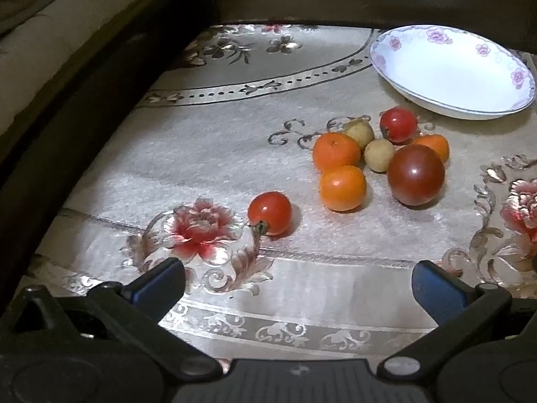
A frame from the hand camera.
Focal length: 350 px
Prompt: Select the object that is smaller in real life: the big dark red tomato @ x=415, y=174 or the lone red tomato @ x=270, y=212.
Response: lone red tomato

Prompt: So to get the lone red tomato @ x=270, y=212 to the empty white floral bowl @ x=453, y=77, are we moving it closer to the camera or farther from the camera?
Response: farther

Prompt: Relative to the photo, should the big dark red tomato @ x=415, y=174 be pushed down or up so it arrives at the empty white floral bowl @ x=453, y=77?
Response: up

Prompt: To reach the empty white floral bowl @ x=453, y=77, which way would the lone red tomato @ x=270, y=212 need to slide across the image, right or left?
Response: right

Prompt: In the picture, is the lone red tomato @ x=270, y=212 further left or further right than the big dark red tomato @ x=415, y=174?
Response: left

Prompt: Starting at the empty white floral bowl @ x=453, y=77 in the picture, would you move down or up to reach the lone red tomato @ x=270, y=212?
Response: down

